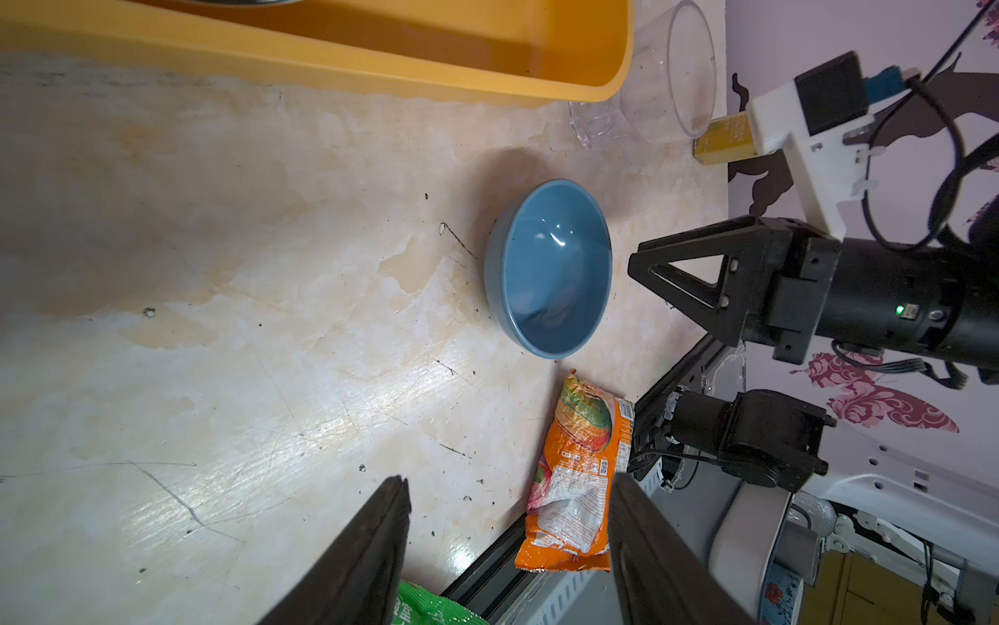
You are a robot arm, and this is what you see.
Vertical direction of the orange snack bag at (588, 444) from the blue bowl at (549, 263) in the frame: down
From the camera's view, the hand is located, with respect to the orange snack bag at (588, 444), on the left.
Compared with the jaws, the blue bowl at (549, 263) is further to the right in the image.
